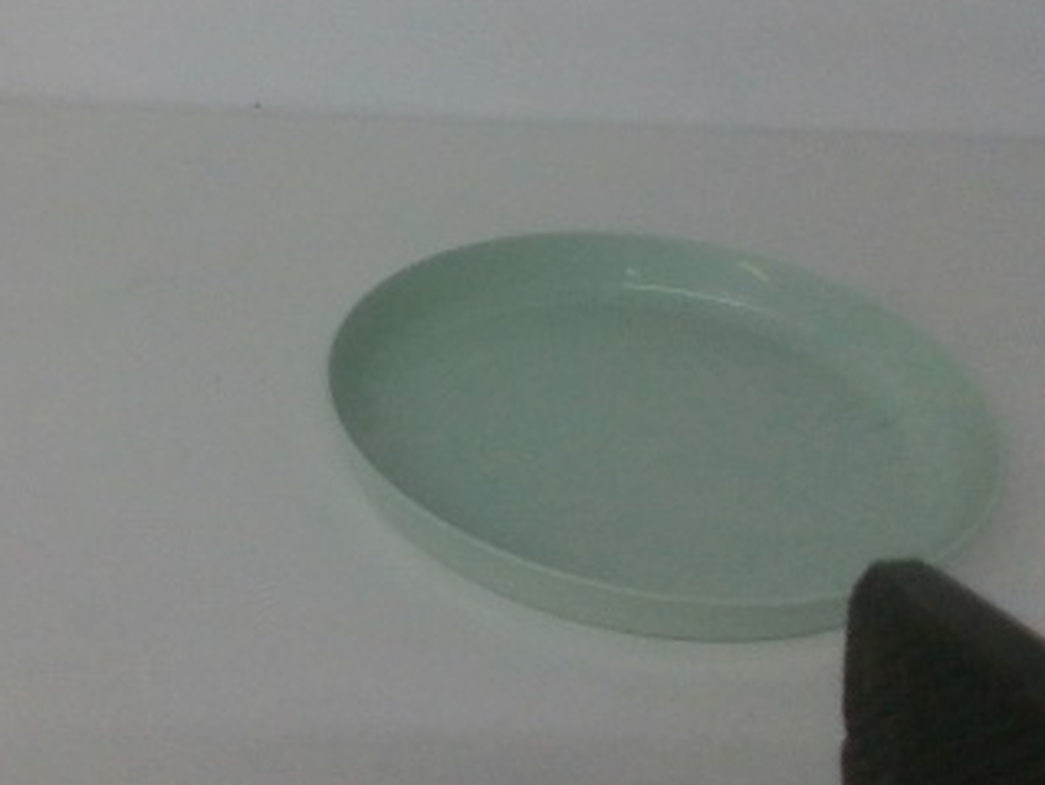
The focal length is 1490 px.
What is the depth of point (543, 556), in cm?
37.5
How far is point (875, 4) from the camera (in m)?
0.61
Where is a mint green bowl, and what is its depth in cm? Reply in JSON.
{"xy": [662, 431], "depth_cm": 42.6}
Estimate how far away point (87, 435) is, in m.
0.42
